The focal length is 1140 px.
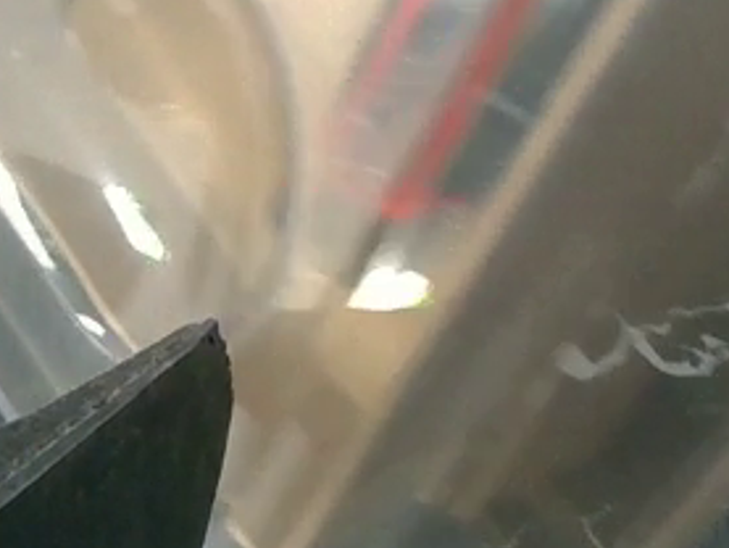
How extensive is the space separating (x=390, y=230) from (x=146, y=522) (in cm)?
4.2

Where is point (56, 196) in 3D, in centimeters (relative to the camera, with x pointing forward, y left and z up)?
(18.6, 4.7, 1.2)

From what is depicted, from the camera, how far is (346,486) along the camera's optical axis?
0.482 ft

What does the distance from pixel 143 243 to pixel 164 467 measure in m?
0.05

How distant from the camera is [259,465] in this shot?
0.511 ft

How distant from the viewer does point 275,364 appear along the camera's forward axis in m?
0.15

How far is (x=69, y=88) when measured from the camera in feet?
0.60

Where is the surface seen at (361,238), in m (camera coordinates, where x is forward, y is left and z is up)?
(0.140, 0.000, 0.004)

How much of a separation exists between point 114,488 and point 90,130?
0.267 feet

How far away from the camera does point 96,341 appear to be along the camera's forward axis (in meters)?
0.18

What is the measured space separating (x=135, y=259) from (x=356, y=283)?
0.150 feet

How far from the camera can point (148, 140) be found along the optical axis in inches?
6.71

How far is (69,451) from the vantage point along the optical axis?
104 millimetres

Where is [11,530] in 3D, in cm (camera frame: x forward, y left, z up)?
(9.2, 2.6, -1.9)

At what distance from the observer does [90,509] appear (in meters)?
0.11

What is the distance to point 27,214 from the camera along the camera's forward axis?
7.51 inches
